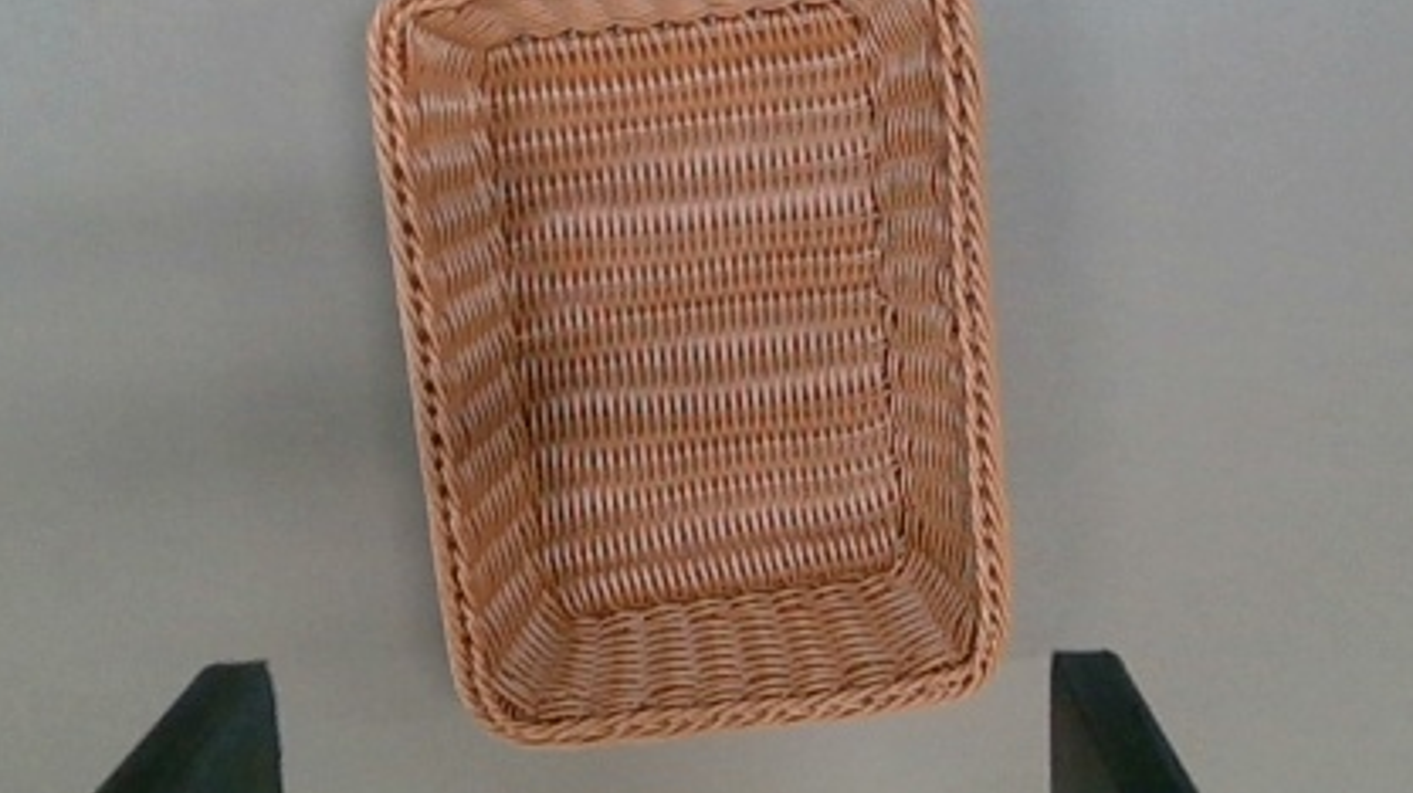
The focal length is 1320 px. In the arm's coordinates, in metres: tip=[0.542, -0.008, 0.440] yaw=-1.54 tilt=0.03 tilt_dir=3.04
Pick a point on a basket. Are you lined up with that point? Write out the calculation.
Basket: pixel (682, 164)
Where the gripper would land: (724, 191)
Error right in the picture ≈ -0.019 m
Error up in the picture ≈ 0.013 m
Picture right, in the arm's axes = (cos(yaw), sin(yaw)) = (cos(-1.54), sin(-1.54)) = (0.031, -1.000)
Picture up, in the arm's axes = (-sin(yaw), cos(yaw)) = (1.000, 0.031)
Move = error right × picture right + error up × picture up = -0.019 × (0.031, -1.000) + 0.013 × (1.000, 0.031) = (0.012, 0.019) m
New position = tip + move = (0.542, -0.008) + (0.012, 0.019) = (0.554, 0.011) m
Distance to move = √(0.012² + 0.019²) = 0.022 m
Lined up (within 0.02 m)? 0.022 ≥ 0.02, so no
